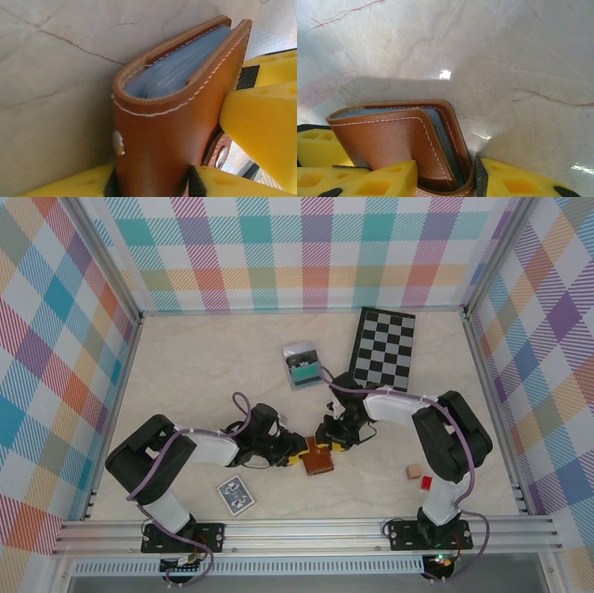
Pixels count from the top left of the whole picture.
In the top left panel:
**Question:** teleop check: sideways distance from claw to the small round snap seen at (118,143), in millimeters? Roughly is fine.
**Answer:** left by 9 mm

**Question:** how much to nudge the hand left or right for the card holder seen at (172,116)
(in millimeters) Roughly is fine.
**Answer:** right by 4 mm

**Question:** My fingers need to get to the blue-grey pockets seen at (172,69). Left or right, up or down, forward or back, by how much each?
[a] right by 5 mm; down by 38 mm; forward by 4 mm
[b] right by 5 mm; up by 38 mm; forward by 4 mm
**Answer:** b

